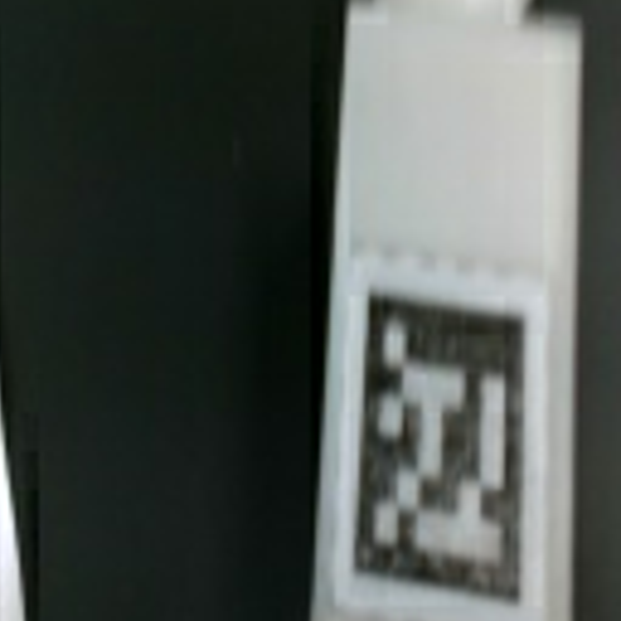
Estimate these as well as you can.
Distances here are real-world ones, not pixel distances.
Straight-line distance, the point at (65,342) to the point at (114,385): 0.9 cm.
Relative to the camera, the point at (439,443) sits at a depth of 9.2 cm.
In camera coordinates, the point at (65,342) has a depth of 12.7 cm.
